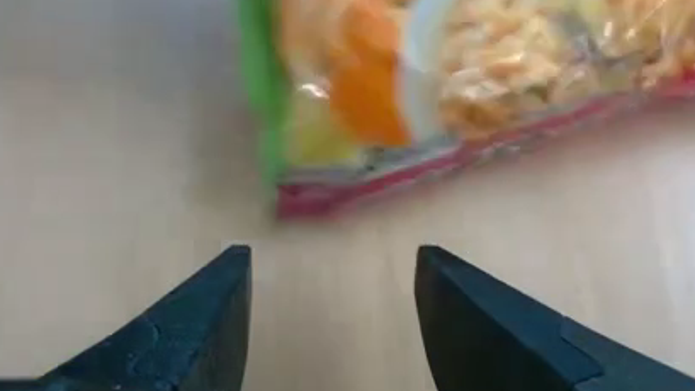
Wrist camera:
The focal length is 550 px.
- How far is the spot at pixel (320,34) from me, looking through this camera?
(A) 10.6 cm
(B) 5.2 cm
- (A) 10.6 cm
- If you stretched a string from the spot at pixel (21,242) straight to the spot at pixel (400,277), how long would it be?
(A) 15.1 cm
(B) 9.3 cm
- (B) 9.3 cm
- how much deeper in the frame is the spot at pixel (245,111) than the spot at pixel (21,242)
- 2.1 cm
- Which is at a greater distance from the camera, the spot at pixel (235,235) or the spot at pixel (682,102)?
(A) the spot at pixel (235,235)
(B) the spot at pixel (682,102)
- (B) the spot at pixel (682,102)
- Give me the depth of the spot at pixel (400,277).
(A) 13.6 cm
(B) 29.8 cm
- (A) 13.6 cm
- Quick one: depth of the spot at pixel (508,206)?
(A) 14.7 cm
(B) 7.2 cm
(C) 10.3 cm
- (A) 14.7 cm
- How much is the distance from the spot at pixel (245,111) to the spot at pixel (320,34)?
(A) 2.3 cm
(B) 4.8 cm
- (B) 4.8 cm
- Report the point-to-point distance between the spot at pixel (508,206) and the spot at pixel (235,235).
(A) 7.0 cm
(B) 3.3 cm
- (A) 7.0 cm
